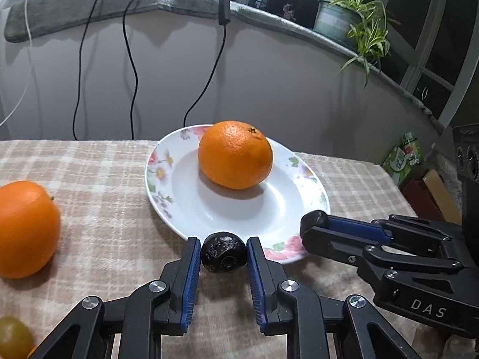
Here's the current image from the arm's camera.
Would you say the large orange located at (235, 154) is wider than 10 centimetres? no
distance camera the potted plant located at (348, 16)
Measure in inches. 13.9 inches
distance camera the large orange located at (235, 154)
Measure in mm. 191 millimetres
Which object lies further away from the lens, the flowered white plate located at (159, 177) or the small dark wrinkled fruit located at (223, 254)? the flowered white plate
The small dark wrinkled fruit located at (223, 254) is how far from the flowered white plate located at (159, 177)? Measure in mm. 98 millimetres
